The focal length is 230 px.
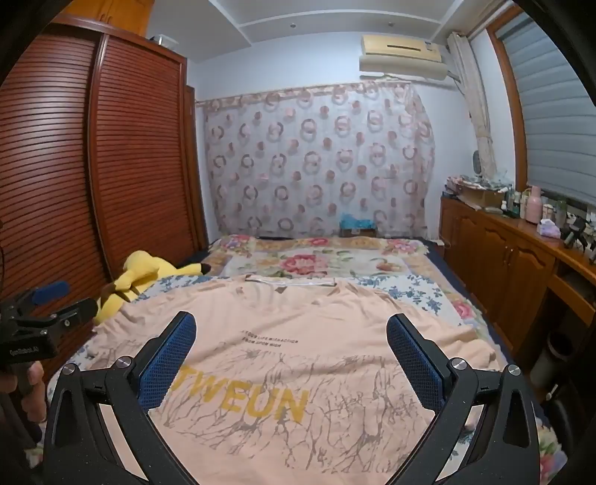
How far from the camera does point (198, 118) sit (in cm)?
206.4

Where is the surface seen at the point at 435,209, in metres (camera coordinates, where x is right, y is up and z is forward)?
(1.419, 0.372, 1.935)

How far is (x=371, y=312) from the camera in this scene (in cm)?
35.7

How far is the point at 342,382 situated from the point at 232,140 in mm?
2332

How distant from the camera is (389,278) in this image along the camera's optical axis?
0.465 m

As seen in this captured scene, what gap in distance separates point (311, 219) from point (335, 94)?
125.5 centimetres

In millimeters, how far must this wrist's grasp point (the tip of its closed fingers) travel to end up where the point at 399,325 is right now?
62

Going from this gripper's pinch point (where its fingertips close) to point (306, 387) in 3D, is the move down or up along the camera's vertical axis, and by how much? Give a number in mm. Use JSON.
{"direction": "down", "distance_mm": 130}

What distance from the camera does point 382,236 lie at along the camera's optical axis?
2.083 meters

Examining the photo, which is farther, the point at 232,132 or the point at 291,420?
the point at 232,132

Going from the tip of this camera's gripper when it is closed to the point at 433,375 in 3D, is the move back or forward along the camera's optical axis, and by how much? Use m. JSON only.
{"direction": "back", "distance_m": 0.072}

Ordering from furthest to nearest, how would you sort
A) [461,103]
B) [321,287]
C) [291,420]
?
[461,103]
[321,287]
[291,420]

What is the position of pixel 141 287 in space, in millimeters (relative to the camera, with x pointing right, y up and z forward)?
(-519, -139, 665)

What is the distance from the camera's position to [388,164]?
6.219 ft

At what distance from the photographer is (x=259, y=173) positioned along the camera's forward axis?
2166 millimetres

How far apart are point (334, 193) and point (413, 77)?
1.485m

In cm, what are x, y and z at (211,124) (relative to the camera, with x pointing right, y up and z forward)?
(-84.3, 129.1, 207.1)

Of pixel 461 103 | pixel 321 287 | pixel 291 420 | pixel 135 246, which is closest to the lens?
pixel 291 420

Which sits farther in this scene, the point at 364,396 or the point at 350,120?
the point at 350,120

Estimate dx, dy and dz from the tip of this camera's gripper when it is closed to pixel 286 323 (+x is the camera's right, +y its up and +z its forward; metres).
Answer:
(-0.010, -0.087, 0.233)

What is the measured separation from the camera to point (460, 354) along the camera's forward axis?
0.235 meters

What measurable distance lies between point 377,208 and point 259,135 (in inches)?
52.76

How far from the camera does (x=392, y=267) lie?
1.126m

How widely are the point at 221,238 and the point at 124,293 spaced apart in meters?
1.051

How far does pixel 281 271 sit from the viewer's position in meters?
1.180

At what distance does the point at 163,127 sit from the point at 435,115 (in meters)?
2.279
